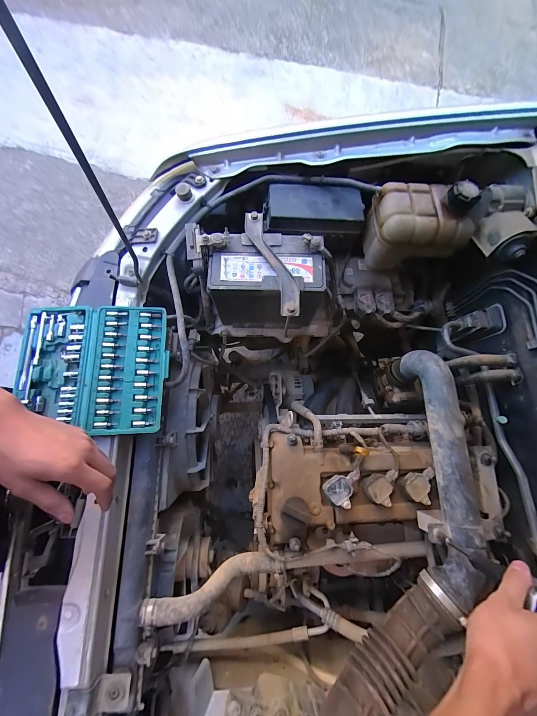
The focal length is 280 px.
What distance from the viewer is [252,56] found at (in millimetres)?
1736

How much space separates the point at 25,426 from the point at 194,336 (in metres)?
0.349

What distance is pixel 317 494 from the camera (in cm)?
54.5

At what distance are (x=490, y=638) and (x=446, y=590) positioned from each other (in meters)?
0.224

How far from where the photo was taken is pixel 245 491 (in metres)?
1.359

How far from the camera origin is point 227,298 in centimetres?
55.0

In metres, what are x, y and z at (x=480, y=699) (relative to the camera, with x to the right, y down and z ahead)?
(0.177, 0.286, 0.232)

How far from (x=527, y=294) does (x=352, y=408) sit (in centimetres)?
44.0

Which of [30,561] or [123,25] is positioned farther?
[123,25]

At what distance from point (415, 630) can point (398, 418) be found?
1.214 ft

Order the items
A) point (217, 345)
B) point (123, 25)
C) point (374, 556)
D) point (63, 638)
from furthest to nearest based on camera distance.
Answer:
point (123, 25), point (217, 345), point (374, 556), point (63, 638)

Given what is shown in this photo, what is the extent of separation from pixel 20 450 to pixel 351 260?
719 mm

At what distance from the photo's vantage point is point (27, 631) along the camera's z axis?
41.4cm

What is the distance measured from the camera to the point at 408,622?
0.453 metres

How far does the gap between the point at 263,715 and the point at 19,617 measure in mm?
401

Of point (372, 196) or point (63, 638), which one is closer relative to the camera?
point (63, 638)

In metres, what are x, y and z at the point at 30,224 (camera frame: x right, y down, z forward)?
(-1.332, -0.744, 1.554)

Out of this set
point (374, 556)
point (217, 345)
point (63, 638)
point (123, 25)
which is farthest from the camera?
point (123, 25)

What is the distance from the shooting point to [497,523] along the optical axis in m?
0.499

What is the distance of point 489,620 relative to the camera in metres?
0.286

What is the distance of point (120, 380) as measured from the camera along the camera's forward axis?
49.2 cm

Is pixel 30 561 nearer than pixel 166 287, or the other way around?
pixel 30 561

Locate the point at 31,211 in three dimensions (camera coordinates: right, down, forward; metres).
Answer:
(-1.351, -0.837, 1.586)
